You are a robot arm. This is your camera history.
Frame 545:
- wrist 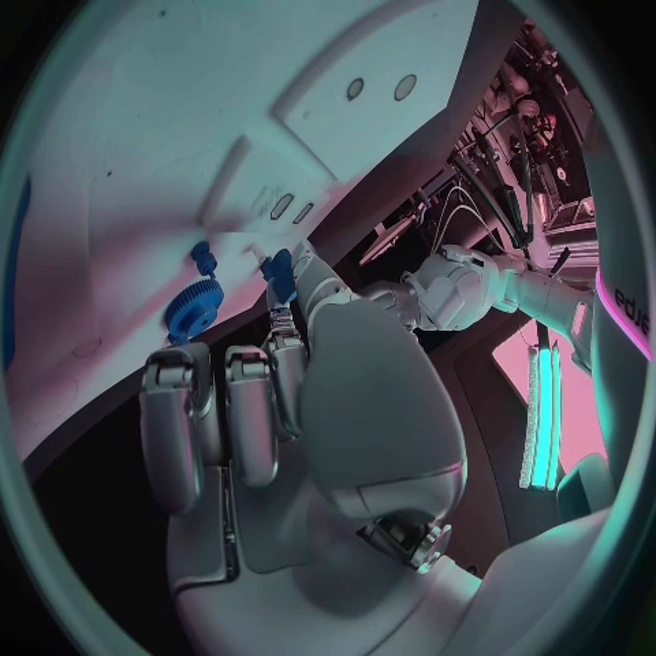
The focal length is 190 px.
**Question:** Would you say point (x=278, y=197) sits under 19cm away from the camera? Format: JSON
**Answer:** {"estimate": true}

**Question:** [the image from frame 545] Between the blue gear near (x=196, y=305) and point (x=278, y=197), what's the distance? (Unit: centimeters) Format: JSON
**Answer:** {"estimate_cm": 10.2}

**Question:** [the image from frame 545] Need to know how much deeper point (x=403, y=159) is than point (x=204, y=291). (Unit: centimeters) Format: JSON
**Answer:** {"estimate_cm": 7.8}

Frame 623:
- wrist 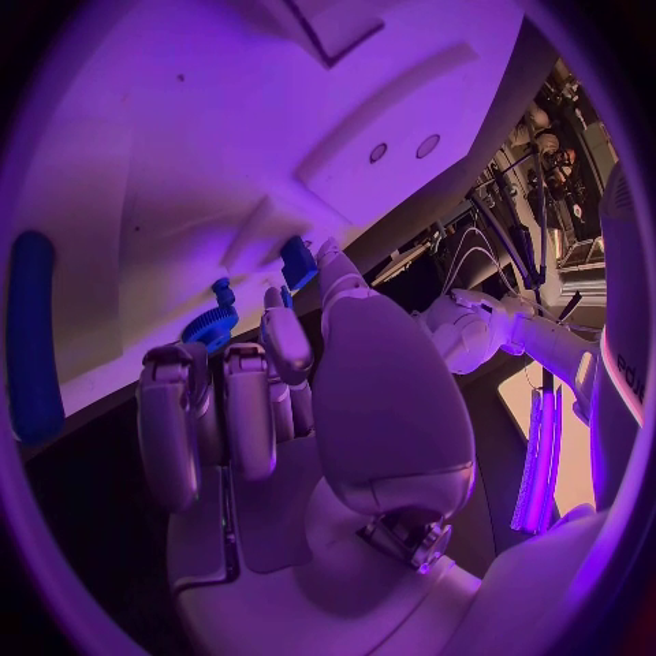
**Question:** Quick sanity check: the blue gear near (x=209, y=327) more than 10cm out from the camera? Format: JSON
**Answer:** {"estimate": true}

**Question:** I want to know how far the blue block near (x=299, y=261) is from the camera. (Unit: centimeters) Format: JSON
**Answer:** {"estimate_cm": 12.1}

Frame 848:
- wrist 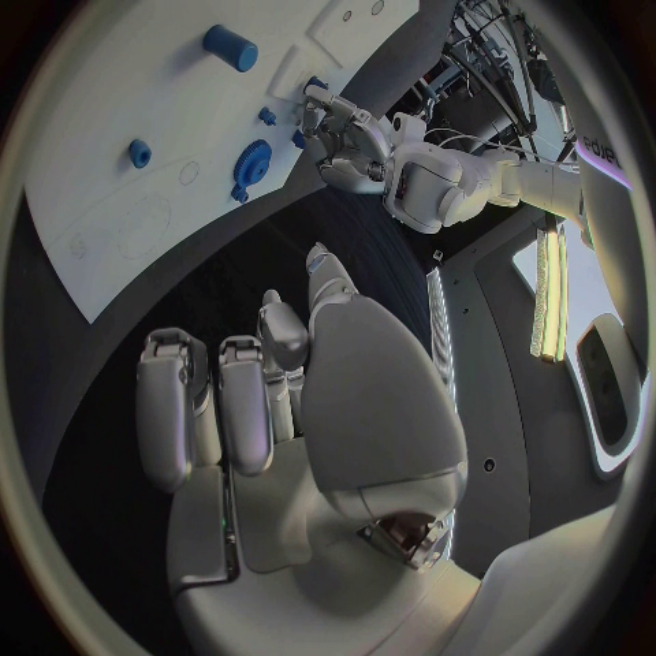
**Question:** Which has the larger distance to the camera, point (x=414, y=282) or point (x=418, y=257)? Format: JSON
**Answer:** {"estimate": "point (x=418, y=257)"}

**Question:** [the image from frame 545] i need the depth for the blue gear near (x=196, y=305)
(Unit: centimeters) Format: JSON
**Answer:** {"estimate_cm": 14.0}

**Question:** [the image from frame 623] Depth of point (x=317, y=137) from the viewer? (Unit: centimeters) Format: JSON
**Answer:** {"estimate_cm": 6.8}

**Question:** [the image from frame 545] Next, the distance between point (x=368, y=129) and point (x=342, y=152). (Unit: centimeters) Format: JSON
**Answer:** {"estimate_cm": 2.7}

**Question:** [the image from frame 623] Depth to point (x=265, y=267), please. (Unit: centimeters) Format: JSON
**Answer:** {"estimate_cm": 13.7}

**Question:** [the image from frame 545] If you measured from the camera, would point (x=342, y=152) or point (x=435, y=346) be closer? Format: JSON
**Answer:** {"estimate": "point (x=342, y=152)"}

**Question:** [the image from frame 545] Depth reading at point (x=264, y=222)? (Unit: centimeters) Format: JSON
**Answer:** {"estimate_cm": 13.3}

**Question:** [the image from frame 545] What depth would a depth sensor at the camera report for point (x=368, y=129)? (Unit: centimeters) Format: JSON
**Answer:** {"estimate_cm": 10.9}

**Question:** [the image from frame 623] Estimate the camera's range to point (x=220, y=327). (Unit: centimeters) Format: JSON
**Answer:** {"estimate_cm": 16.3}

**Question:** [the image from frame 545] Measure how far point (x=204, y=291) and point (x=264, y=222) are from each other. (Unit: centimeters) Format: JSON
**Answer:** {"estimate_cm": 7.1}

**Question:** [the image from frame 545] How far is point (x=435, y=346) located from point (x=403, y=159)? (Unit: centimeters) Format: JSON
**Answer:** {"estimate_cm": 312.4}

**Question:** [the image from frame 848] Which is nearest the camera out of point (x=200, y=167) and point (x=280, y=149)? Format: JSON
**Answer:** {"estimate": "point (x=200, y=167)"}

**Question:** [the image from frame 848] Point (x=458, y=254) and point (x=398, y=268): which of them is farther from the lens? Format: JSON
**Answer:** {"estimate": "point (x=458, y=254)"}

